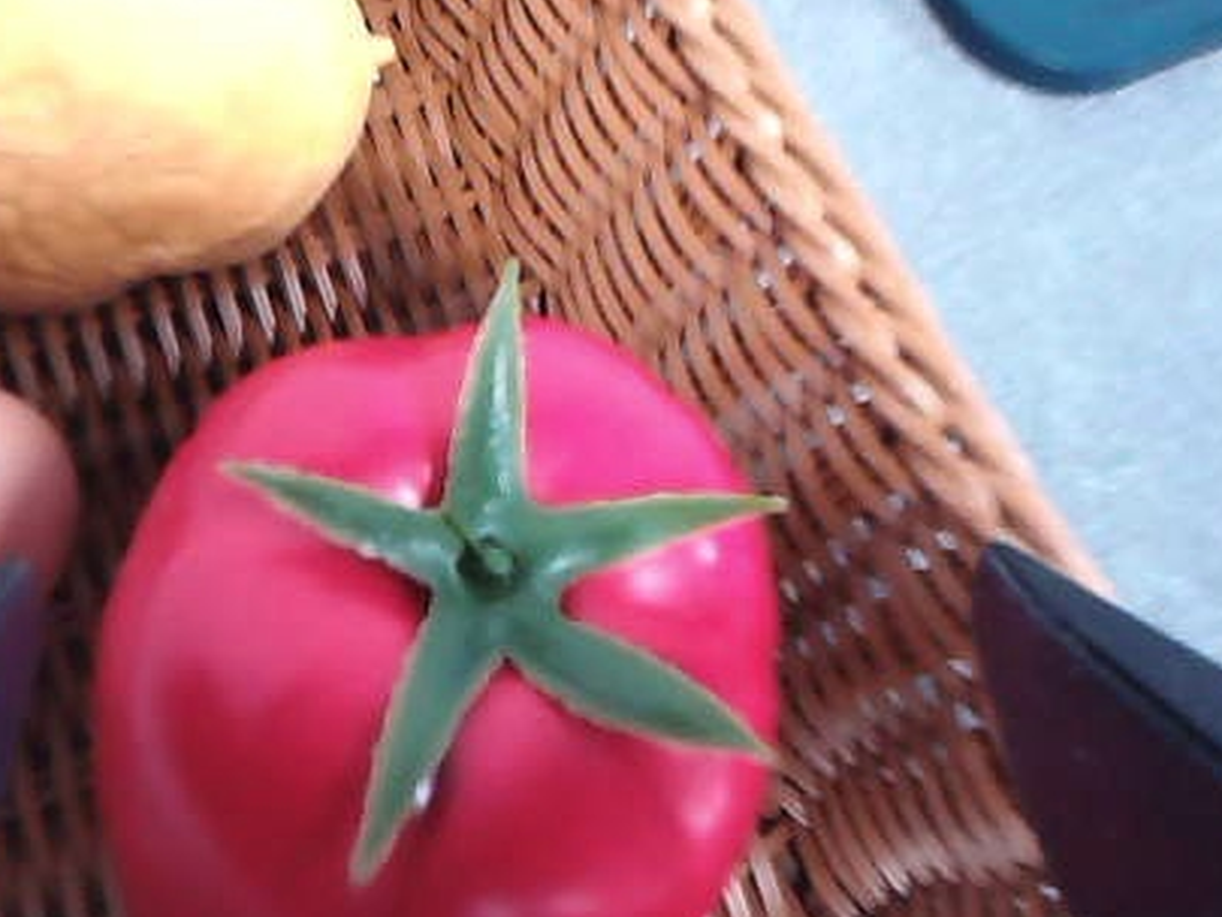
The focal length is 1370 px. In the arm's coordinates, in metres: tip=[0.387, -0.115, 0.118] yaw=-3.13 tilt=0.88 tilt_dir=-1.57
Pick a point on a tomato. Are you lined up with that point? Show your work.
Tomato: at (445, 656)
Where the gripper would land if lowered vertically: (521, 633)
Error right in the picture ≈ -0.007 m
Error up in the picture ≈ -0.002 m
Picture right, in the arm's axes = (cos(yaw), sin(yaw)) = (cos(-3.13), sin(-3.13)) = (-1.000, -0.012)
Picture up, in the arm's axes = (-sin(yaw), cos(yaw)) = (0.012, -1.000)
Move = error right · picture right + error up · picture up = -0.007 · (-1.000, -0.012) + (-0.002) · (0.012, -1.000) = (0.007, 0.002) m
Goal = tip + move = (0.387, -0.115) + (0.007, 0.002) = (0.394, -0.113) m
Distance to move = √(0.007² + 0.002²) = 0.007 m
Lined up (within 0.02 m)? 0.007 < 0.02, so yes
